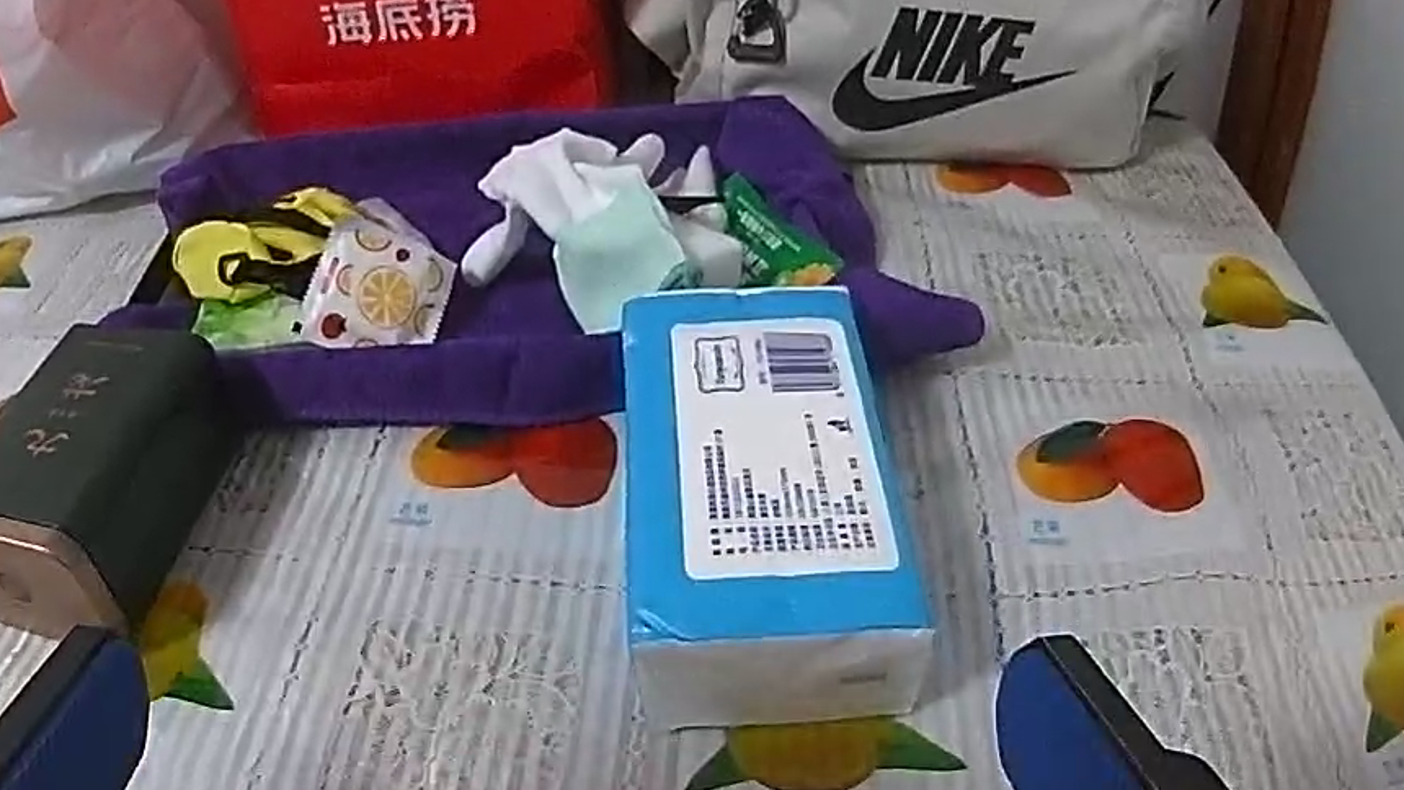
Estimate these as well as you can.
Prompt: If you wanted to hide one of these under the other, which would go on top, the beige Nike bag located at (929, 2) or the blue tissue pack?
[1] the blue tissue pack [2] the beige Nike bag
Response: [2] the beige Nike bag

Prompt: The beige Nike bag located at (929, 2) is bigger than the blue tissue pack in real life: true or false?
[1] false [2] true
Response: [2] true

